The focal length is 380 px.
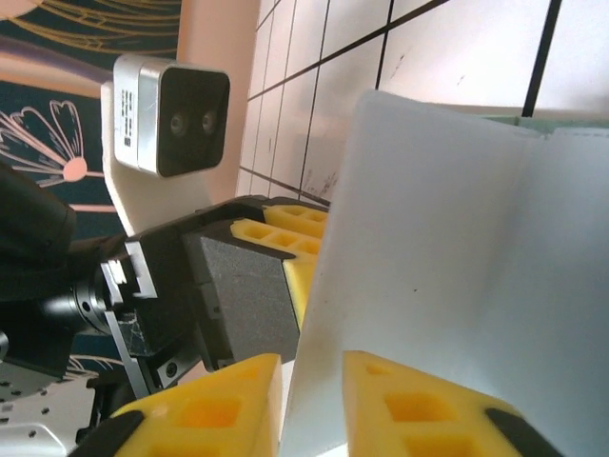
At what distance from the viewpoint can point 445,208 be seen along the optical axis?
0.309 feet

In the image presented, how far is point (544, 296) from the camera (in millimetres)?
98

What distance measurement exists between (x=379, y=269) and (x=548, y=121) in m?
0.07

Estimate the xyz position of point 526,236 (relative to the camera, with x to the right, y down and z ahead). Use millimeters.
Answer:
(60, 1, 101)

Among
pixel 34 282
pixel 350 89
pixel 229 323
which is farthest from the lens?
pixel 350 89

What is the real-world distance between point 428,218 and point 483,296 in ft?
0.13

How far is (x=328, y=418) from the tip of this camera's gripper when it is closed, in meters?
0.03

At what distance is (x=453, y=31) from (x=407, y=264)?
0.11m

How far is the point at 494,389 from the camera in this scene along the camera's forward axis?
4.34 inches

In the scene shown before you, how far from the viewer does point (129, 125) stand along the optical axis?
0.447 feet

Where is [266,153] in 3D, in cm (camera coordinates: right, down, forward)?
(-4.2, -8.9, 42.3)

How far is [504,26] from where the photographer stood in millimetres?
124

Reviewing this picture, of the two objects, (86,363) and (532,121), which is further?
(86,363)

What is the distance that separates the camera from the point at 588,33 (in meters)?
0.10

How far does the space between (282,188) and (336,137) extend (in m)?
0.12

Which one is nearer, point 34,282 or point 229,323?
point 229,323

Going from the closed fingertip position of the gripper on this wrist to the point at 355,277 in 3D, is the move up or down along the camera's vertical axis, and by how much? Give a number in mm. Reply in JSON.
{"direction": "up", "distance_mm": 23}

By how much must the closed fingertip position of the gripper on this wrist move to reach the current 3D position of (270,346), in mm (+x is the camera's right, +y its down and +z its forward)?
(-14, 7, 43)

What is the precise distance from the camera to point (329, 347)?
0.10 metres

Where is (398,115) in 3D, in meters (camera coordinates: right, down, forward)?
(0.020, -0.025, 0.079)

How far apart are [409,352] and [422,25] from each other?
14.1cm

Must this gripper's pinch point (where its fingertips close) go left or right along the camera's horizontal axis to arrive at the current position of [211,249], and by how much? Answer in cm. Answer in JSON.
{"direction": "left", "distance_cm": 3.5}

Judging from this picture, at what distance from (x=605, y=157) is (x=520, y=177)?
19 millimetres

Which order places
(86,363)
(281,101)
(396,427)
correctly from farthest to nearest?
(86,363)
(281,101)
(396,427)

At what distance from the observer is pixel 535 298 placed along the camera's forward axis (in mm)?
100

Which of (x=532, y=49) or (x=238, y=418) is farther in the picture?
(x=532, y=49)

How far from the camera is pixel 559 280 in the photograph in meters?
0.09
